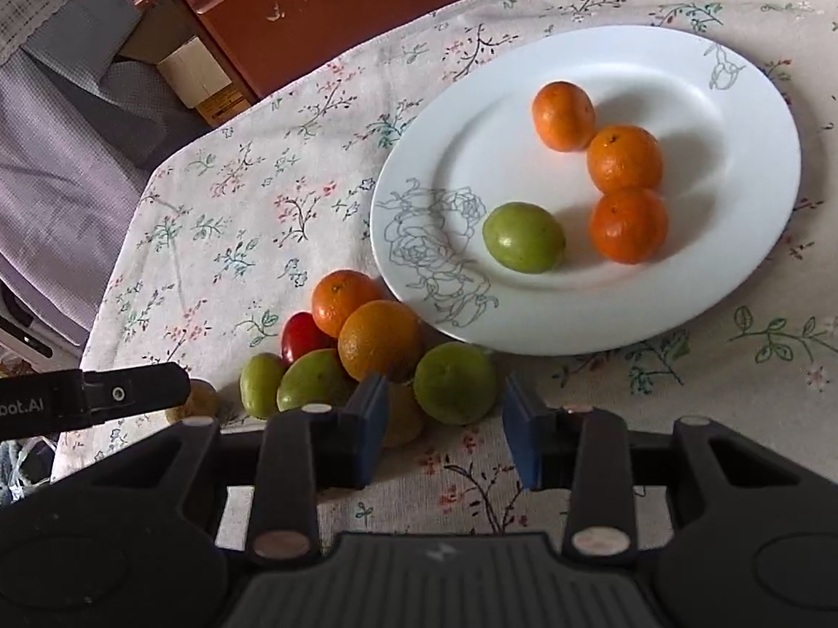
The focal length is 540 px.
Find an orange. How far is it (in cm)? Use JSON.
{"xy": [562, 111], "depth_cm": 23.6}
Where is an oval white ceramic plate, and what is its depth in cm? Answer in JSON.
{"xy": [469, 154], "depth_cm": 28.2}
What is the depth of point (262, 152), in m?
0.40
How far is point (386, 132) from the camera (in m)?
0.34
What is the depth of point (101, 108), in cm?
51.2
